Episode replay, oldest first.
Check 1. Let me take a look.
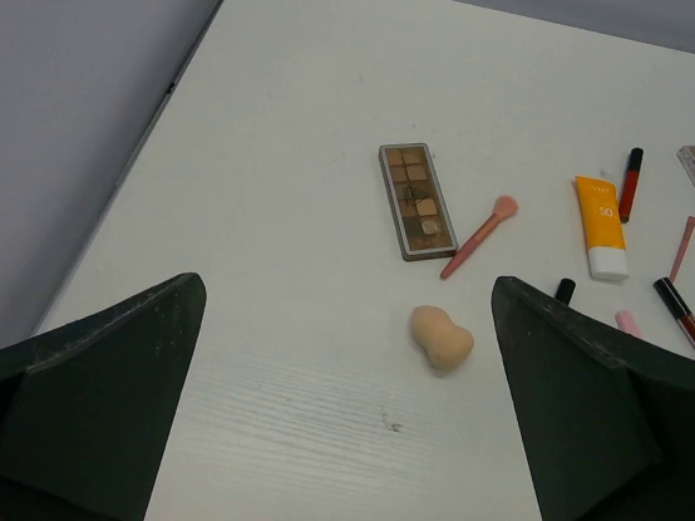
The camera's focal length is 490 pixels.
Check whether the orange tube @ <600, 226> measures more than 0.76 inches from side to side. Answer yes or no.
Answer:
yes
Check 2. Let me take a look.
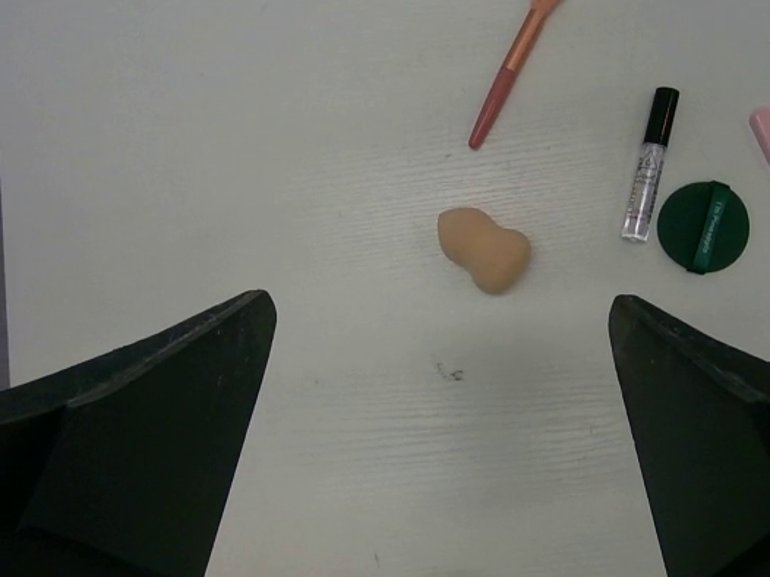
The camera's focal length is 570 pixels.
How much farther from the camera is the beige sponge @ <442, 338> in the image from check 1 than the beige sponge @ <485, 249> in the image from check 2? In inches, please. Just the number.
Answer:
2.9
